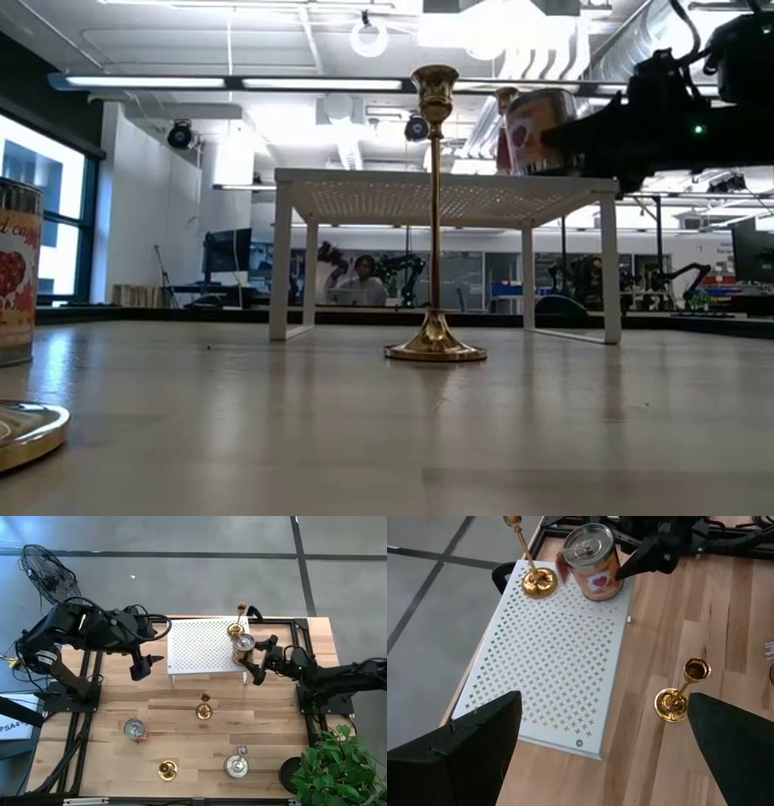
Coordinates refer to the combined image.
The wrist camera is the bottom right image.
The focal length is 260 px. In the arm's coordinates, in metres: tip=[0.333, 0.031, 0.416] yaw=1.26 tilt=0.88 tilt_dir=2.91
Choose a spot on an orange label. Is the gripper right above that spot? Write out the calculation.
Orange label: at (599, 580)
Spot straight below the gripper: (613, 790)
Offset right in the image ≈ -0.002 m
Offset up in the image ≈ 0.264 m
Image right, in the arm's axes = (cos(yaw), sin(yaw)) = (cos(1.26), sin(1.26)) = (0.306, 0.952)
Image up, in the arm's axes = (-sin(yaw), cos(yaw)) = (-0.952, 0.306)
Move = offset right * image right + offset up * image up = -0.002 * (0.306, 0.952) + 0.264 * (-0.952, 0.306) = (-0.252, 0.079) m
Goal = tip + move = (0.333, 0.031) + (-0.252, 0.079) = (0.081, 0.110) m
Length of the move = sqrt((-0.252)^2 + 0.079^2) = 0.264 m
Lined up (within 0.02 m)? 0.264 >= 0.02, so no
